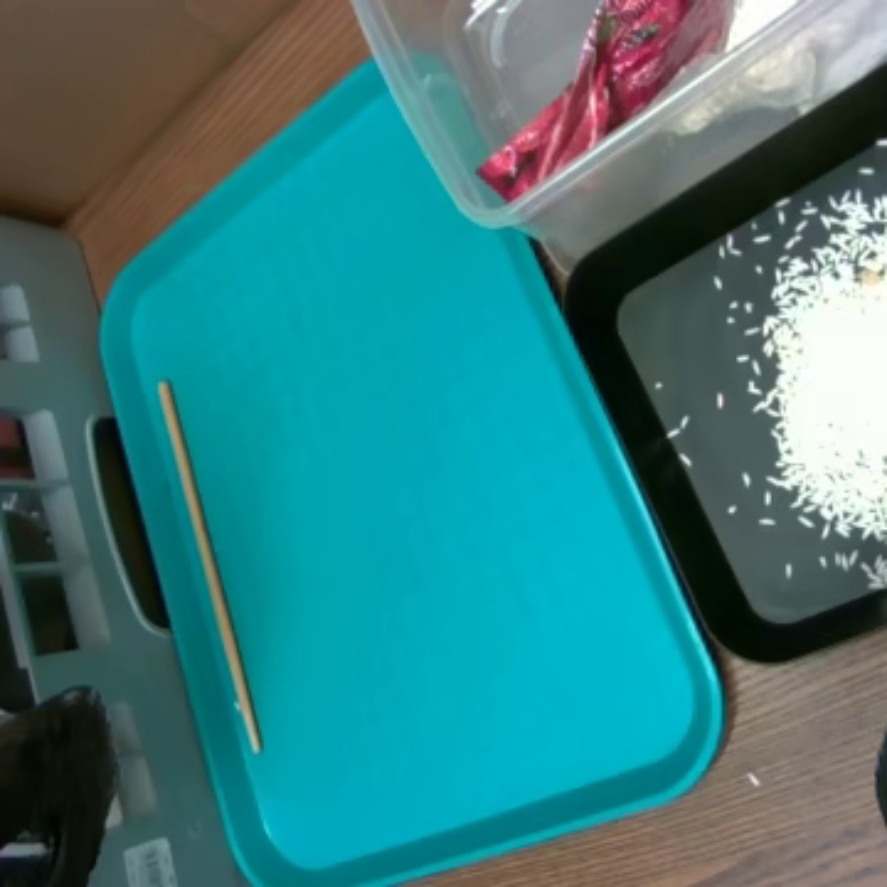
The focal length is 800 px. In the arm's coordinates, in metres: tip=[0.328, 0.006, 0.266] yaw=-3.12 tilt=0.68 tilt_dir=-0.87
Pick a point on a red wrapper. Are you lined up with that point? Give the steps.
Red wrapper: at (624, 89)
Going straight down, the gripper lands at: (790, 573)
Offset right in the image: about -0.051 m
Offset up in the image: about 0.195 m
Image right, in the arm's axes = (cos(yaw), sin(yaw)) = (cos(-3.12), sin(-3.12)) = (-1.000, -0.022)
Image up, in the arm's axes = (-sin(yaw), cos(yaw)) = (0.022, -1.000)
Move = offset right * image right + offset up * image up = -0.051 * (-1.000, -0.022) + 0.195 * (0.022, -1.000) = (0.055, -0.194) m
Goal = tip + move = (0.328, 0.006) + (0.055, -0.194) = (0.383, -0.188) m
Distance to move = sqrt(0.055^2 + (-0.194)^2) = 0.202 m
Lined up (within 0.02 m)? 0.202 >= 0.02, so no
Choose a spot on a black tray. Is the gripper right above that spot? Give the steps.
Black tray: at (765, 624)
Going straight down, the gripper lands at: (790, 573)
Offset right in the image: about -0.010 m
Offset up in the image: about -0.022 m
Image right, in the arm's axes = (cos(yaw), sin(yaw)) = (cos(-3.12), sin(-3.12)) = (-1.000, -0.022)
Image up, in the arm's axes = (-sin(yaw), cos(yaw)) = (0.022, -1.000)
Move = offset right * image right + offset up * image up = -0.010 * (-1.000, -0.022) + (-0.022) * (0.022, -1.000) = (0.010, 0.022) m
Goal = tip + move = (0.328, 0.006) + (0.010, 0.022) = (0.338, 0.028) m
Distance to move = sqrt(0.010^2 + 0.022^2) = 0.024 m
Lined up (within 0.02 m)? 0.024 >= 0.02, so no
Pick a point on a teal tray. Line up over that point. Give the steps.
Teal tray: at (481, 666)
Going straight down, the gripper lands at: (790, 573)
Offset right in the image: about -0.148 m
Offset up in the image: about -0.053 m
Image right, in the arm's axes = (cos(yaw), sin(yaw)) = (cos(-3.12), sin(-3.12)) = (-1.000, -0.022)
Image up, in the arm's axes = (-sin(yaw), cos(yaw)) = (0.022, -1.000)
Move = offset right * image right + offset up * image up = -0.148 * (-1.000, -0.022) + (-0.053) * (0.022, -1.000) = (0.147, 0.056) m
Goal = tip + move = (0.328, 0.006) + (0.147, 0.056) = (0.475, 0.062) m
Distance to move = sqrt(0.147^2 + 0.056^2) = 0.157 m
Already lined up (within 0.02 m)? 0.157 >= 0.02, so no
